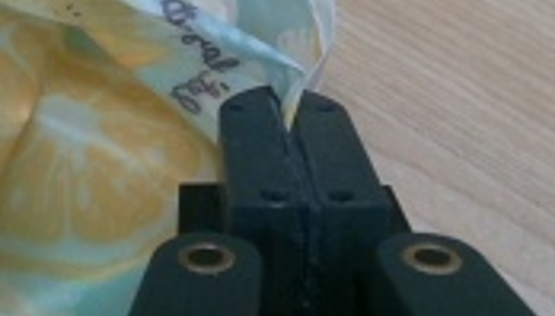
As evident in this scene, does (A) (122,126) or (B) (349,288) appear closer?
(B) (349,288)

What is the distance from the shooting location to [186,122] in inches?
4.78

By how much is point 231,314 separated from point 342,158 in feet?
0.101

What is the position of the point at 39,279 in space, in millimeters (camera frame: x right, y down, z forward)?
(-37, 19, 106)

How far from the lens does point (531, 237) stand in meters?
0.129

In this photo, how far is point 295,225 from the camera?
0.079 meters

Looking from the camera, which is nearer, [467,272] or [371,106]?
[467,272]

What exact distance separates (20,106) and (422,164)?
0.241 feet

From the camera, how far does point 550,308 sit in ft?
0.408

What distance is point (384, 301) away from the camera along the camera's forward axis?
0.070 m

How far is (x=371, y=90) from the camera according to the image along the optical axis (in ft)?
0.452

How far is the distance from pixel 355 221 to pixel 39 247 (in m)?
0.055

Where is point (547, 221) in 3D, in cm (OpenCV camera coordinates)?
(4.8, 1.1, 13.0)

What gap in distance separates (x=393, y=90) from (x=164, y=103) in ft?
0.149

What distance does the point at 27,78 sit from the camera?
0.391 ft

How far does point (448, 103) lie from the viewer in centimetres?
13.7

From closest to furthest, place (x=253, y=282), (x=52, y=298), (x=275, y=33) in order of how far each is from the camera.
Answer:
(x=253, y=282) → (x=52, y=298) → (x=275, y=33)

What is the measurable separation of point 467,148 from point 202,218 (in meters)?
0.065

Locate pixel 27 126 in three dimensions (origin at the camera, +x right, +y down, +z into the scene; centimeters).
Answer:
(-4.3, -0.5, 11.7)

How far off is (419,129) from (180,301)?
81 millimetres

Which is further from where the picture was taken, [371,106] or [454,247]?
[371,106]

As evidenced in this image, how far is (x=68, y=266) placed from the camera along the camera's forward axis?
10.7 centimetres

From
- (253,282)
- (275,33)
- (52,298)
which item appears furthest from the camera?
(275,33)
